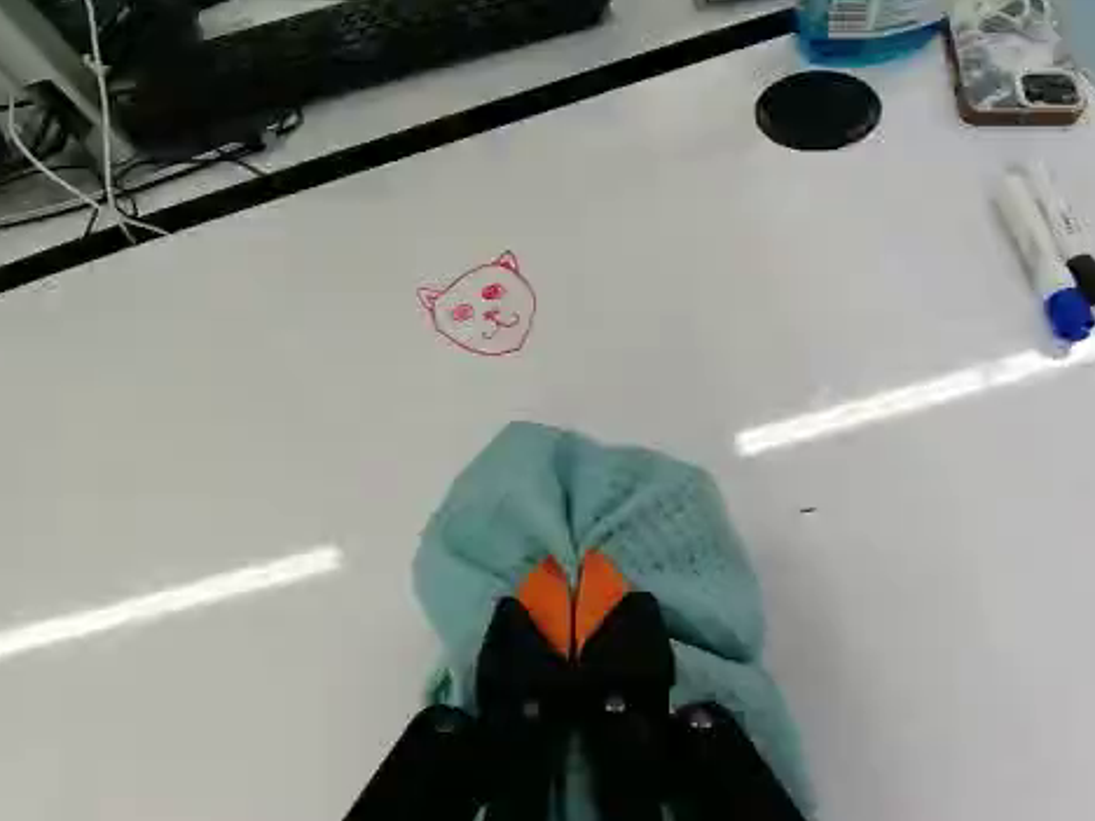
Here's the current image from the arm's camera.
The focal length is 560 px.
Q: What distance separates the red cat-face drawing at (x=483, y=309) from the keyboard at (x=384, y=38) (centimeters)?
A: 29.6 cm.
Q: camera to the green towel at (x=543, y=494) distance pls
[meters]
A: 0.179 m.
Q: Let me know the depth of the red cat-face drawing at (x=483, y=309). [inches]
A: 15.4 in.
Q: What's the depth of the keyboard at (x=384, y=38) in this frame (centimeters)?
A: 47.9 cm.
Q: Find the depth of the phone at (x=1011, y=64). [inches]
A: 15.6 in.
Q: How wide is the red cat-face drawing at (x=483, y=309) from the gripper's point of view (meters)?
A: 0.069 m.
